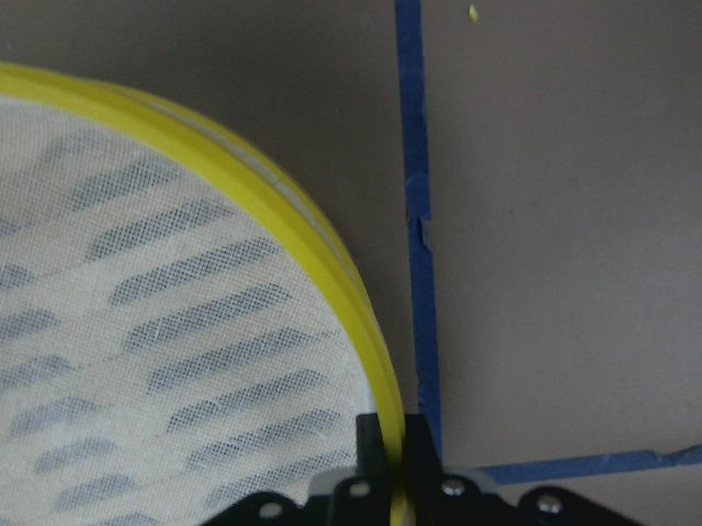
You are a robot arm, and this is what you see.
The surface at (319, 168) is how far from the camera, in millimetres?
204 mm
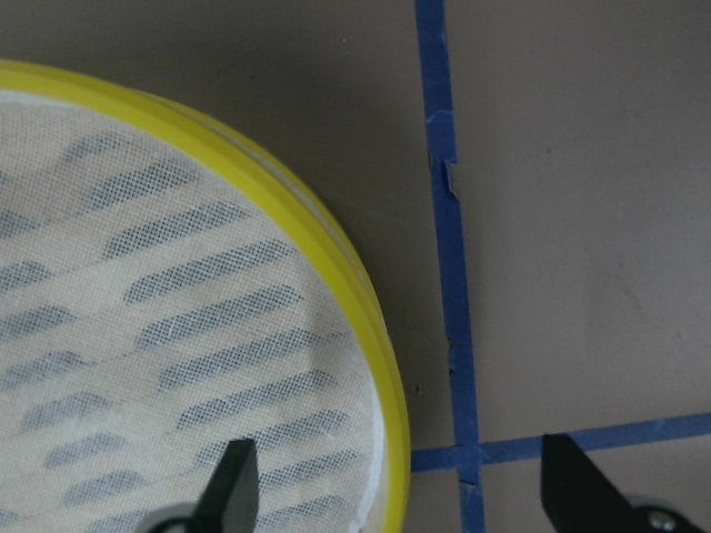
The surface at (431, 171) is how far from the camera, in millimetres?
186 mm
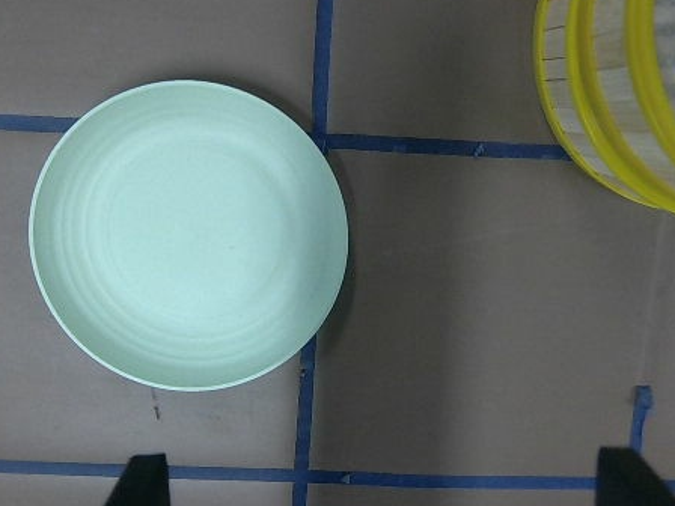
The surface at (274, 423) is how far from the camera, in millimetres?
497 mm
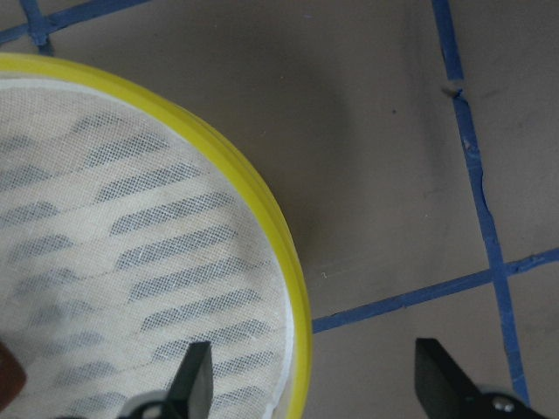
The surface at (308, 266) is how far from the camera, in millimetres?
276 mm
